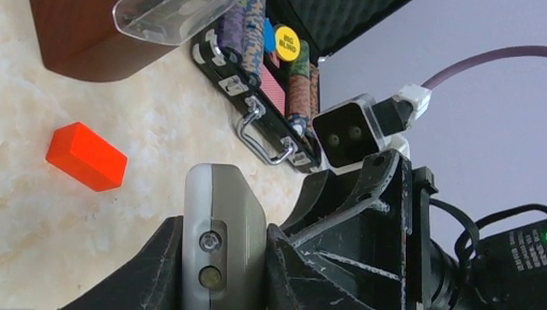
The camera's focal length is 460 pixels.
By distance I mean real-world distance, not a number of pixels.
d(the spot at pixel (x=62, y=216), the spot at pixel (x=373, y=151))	215 mm
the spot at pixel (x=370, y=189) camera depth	257 mm
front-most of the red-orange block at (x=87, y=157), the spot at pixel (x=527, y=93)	the red-orange block at (x=87, y=157)
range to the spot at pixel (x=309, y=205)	283 mm
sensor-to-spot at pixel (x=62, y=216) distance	301 mm
